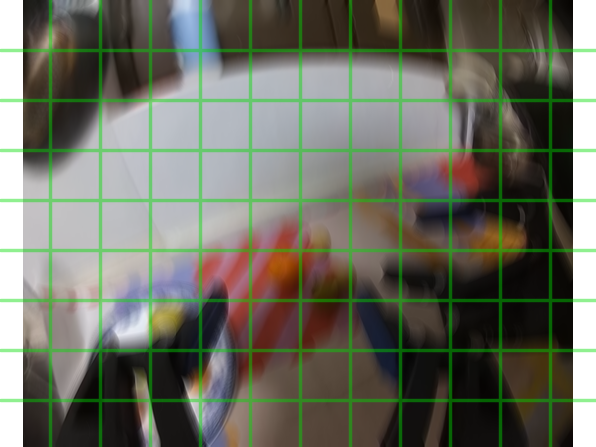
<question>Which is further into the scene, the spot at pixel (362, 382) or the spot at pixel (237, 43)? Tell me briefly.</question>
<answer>The spot at pixel (237, 43) is farther.</answer>
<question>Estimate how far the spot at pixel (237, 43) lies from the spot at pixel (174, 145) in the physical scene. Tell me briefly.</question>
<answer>It's about 19.2 cm.</answer>
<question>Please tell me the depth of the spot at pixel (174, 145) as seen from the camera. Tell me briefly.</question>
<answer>The camera is 24.0 cm from the spot at pixel (174, 145).</answer>
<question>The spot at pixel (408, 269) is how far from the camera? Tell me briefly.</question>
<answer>12.3 cm from the camera.</answer>
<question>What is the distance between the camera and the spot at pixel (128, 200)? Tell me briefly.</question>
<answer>About 24.1 cm.</answer>
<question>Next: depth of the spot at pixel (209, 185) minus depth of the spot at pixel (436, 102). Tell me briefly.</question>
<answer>I'd say -9.3 cm.</answer>
